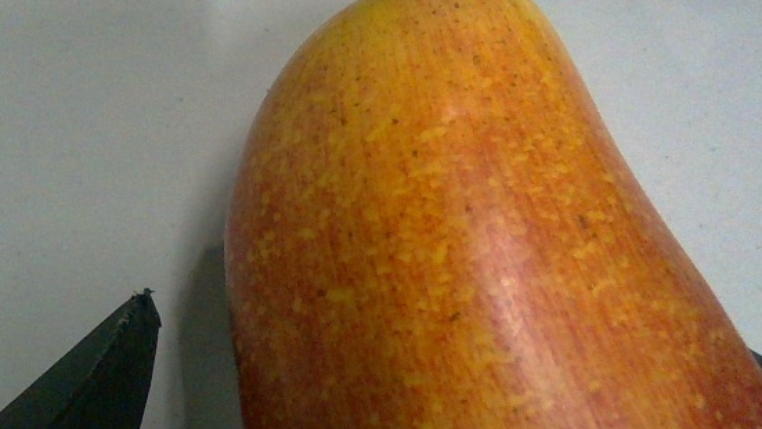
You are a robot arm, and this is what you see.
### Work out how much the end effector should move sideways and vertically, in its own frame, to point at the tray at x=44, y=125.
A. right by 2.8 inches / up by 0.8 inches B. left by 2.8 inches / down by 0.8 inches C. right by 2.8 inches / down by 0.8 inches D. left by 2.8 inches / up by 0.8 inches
D

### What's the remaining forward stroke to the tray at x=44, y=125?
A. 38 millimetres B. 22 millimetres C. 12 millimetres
A

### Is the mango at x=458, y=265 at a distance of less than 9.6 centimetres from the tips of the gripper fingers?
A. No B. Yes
B

